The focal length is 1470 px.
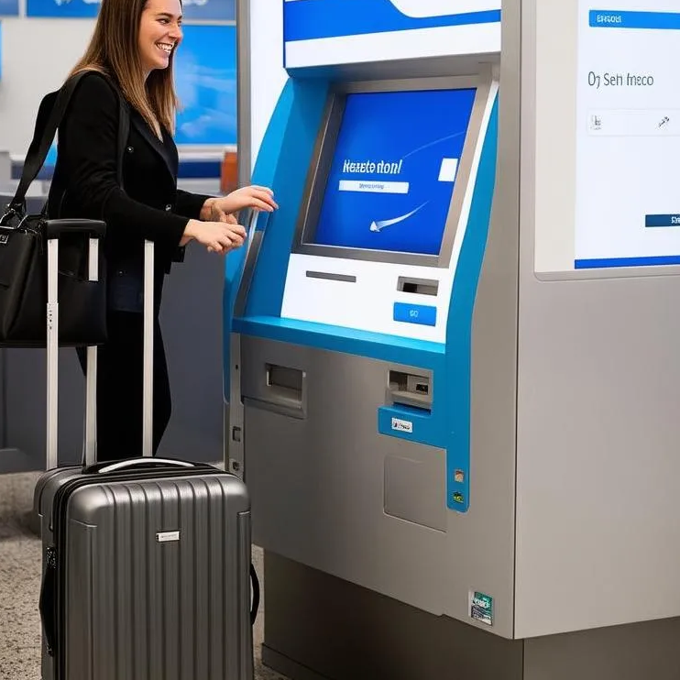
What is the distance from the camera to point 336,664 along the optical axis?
3337 millimetres

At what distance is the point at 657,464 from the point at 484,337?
1.39ft

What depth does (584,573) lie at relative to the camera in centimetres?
272

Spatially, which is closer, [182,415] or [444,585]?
[444,585]

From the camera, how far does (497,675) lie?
2827 mm

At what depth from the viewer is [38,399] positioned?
5028mm

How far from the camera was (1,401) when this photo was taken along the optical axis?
4.99 m

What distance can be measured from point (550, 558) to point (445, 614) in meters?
0.28

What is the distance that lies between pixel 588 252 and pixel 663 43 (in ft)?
1.33

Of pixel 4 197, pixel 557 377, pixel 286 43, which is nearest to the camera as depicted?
pixel 557 377

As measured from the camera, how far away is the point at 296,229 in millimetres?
3294

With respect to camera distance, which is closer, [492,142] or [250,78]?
[492,142]

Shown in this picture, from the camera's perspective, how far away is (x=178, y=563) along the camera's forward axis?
2.85m

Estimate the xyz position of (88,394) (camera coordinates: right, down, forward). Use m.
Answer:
(-0.53, 0.12, 3.12)

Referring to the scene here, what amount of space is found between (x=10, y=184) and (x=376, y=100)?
114 inches

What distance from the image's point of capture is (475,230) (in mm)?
2677

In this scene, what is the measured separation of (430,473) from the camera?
2843mm

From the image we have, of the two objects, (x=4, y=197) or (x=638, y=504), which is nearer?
(x=638, y=504)

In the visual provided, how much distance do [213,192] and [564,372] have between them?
337 centimetres

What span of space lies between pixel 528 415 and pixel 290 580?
1.11 metres

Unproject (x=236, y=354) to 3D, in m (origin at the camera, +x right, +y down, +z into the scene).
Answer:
(-0.24, 0.03, 3.40)

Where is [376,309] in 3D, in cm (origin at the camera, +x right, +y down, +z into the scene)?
(7, -6, 302)

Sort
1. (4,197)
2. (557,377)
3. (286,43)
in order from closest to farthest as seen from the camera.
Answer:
(557,377)
(286,43)
(4,197)
